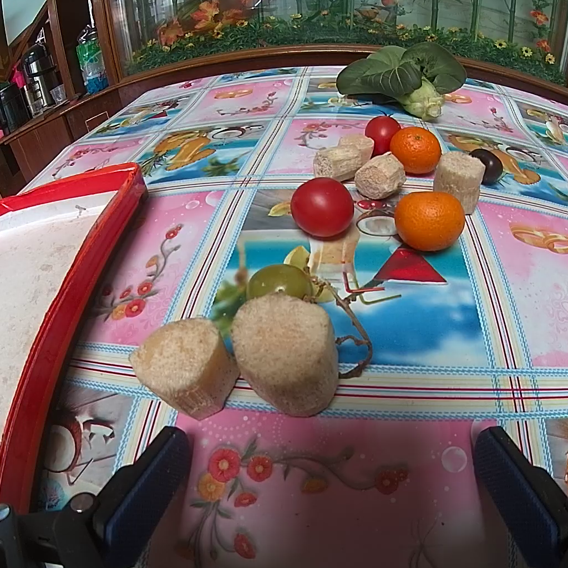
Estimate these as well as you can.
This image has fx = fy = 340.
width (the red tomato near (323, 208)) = 3 cm
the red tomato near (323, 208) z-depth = 16 cm
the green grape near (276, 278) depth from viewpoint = 12 cm
